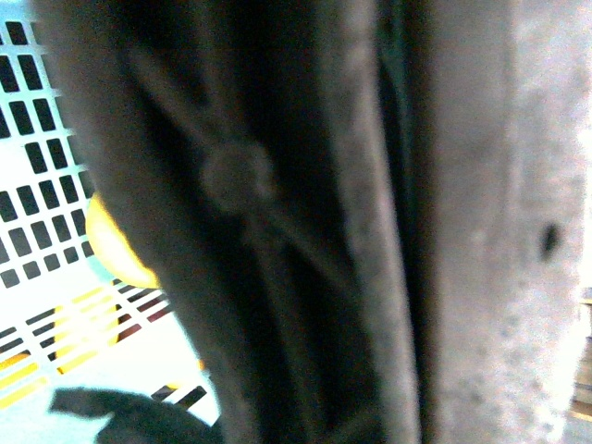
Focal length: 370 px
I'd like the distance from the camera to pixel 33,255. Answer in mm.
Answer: 246
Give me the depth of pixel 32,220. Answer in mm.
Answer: 242
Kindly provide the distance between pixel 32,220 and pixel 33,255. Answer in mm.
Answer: 24
